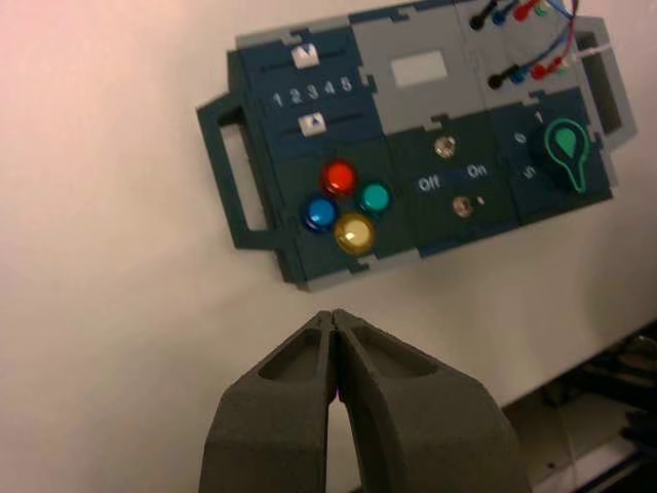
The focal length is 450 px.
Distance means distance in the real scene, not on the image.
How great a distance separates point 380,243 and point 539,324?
246 millimetres

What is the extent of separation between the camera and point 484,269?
49.6 centimetres

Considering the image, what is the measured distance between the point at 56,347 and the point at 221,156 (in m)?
0.240

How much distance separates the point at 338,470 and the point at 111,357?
25.0 centimetres

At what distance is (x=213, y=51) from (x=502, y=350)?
0.440 meters

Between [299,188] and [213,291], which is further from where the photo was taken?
[213,291]

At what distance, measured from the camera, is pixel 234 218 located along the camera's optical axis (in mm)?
356

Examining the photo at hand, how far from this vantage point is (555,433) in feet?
2.141

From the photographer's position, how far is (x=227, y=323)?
1.418ft

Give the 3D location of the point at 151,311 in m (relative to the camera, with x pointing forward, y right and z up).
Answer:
(0.418, -0.171, -0.063)

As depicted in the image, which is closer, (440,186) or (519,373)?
(440,186)

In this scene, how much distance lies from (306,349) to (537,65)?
0.424m

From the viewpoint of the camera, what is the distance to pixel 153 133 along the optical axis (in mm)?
426

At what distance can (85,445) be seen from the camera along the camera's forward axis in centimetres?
40.1

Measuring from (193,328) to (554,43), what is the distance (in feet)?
1.423

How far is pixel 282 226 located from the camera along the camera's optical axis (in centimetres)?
36.4

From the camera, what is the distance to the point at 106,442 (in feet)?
1.328

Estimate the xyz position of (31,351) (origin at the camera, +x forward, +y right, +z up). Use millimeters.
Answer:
(394, -276, -98)

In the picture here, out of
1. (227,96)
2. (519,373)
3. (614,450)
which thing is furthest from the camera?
(614,450)

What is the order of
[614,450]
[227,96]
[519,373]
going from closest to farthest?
[227,96]
[519,373]
[614,450]

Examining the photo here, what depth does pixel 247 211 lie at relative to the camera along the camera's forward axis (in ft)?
1.428

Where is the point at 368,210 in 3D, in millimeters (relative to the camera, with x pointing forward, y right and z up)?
(372, 32, 30)

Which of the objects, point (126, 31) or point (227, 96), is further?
point (126, 31)
